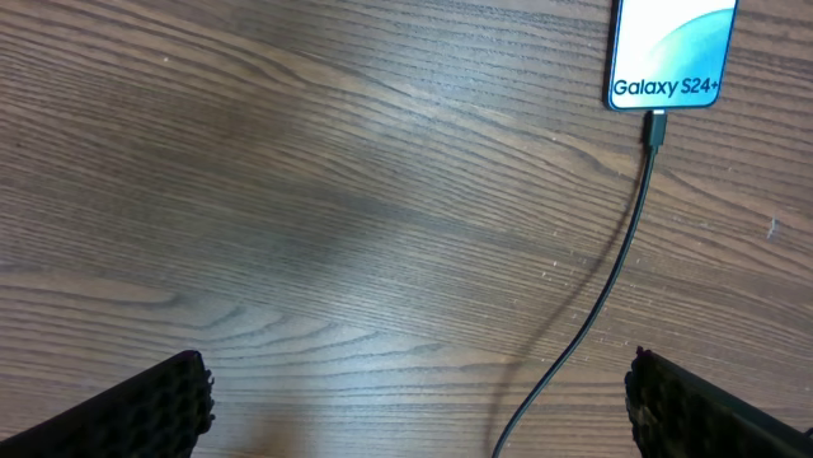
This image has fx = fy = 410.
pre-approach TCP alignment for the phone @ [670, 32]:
Right 15.7 centimetres, then up 7.1 centimetres
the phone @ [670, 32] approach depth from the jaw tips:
20.1 centimetres
